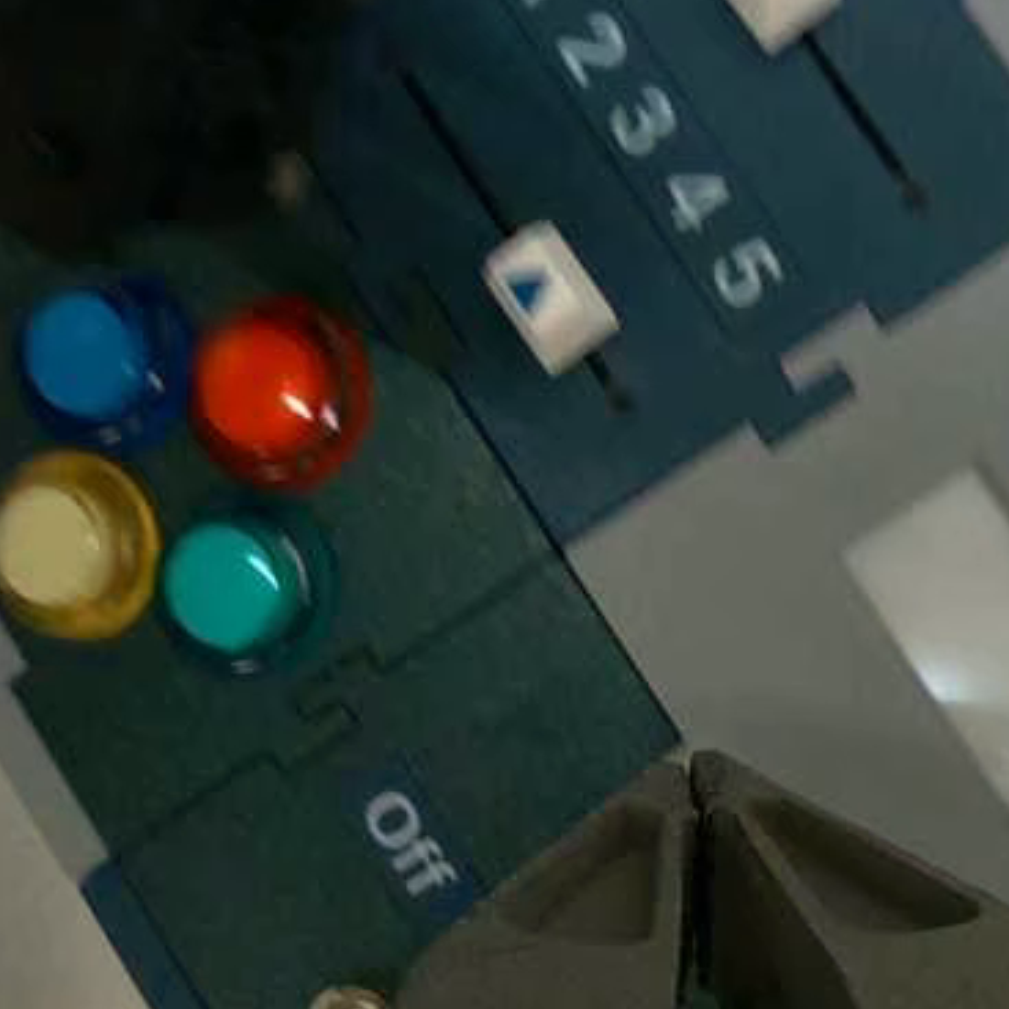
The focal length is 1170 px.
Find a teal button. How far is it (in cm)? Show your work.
Pixel: (235, 567)
Edge pixels: (166, 594), (306, 583)
Apparent size = √((306 - 166)² + (594 - 583)²) = 140 px
True size ≈ 2.4 cm
Depth = focal length · true size / apparent size = 1170 · 2.4 / 140 = 20.1 cm
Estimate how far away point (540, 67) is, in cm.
19.2
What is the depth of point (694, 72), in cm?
18.7
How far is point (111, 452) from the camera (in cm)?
20.8
